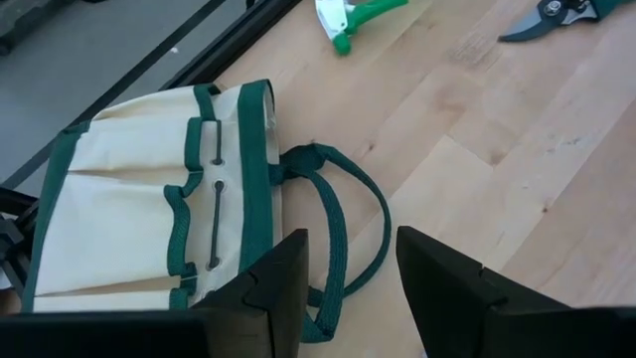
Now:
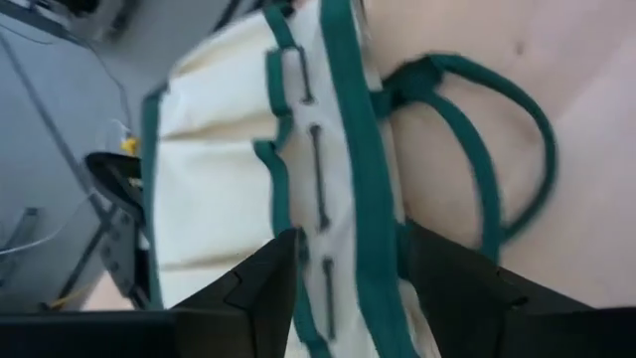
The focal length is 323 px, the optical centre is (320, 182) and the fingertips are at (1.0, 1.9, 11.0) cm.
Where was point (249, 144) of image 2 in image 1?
[161, 188]
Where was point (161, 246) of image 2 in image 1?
[42, 271]
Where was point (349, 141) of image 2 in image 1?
[245, 199]
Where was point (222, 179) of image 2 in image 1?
[128, 213]
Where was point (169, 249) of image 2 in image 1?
[52, 275]
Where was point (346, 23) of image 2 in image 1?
[258, 111]
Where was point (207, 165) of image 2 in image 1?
[115, 200]
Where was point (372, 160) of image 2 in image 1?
[260, 215]
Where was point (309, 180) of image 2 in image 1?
[207, 225]
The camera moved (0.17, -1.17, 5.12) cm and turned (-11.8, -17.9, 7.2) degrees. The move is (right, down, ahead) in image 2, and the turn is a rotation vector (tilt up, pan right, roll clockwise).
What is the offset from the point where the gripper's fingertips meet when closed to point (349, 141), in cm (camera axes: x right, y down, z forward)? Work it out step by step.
Match in image 1: (245, 199)
Lens distortion: small
Without the rotation = (245, 199) rotated by (11.8, 17.9, -7.2) degrees = (346, 135)
Shift in y = 135 - 141 = -6 px, too small to triangulate
Estimated depth ≈ 16.6 cm
Right of the camera = (x - centre x) * depth / focal length = (349 - 320) * 16.6 / 323 = 1.5 cm
Down from the camera = (y - centre y) * depth / focal length = (141 - 182) * 16.6 / 323 = -2.1 cm
Offset = (right, down, depth) - fingertips = (1.5, -2.1, 16.6) - (1.0, 1.9, 11.0) = (0.5, -4.0, 5.6) cm
Between the fingers? no
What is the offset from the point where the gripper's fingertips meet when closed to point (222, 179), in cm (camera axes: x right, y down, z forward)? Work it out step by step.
Match in image 1: (128, 213)
Lens distortion: small
Without the rotation = (128, 213) rotated by (11.8, 17.9, -7.2) degrees = (248, 161)
Shift in x = 248 - 222 = 26 px
Pixels from centre = 248 - 320 = -72 px
Depth = (focal length * move right - pixels from centre * move ahead) / shift = (323 * 0.17 - (-72) * 5.12) / 26 = (54.91 - (-368.64)) / 26 = 423.55 / 26 = 16.3 cm
Right of the camera = (x - centre x) * depth / focal length = (222 - 320) * 16.3 / 323 = -4.9 cm
Down from the camera = (y - centre y) * depth / focal length = (179 - 182) * 16.3 / 323 = -0.2 cm
Offset = (right, down, depth) - fingertips = (-4.9, -0.2, 16.3) - (1.0, 1.9, 11.0) = (-5.9, -2.1, 5.3) cm
Between the fingers? no
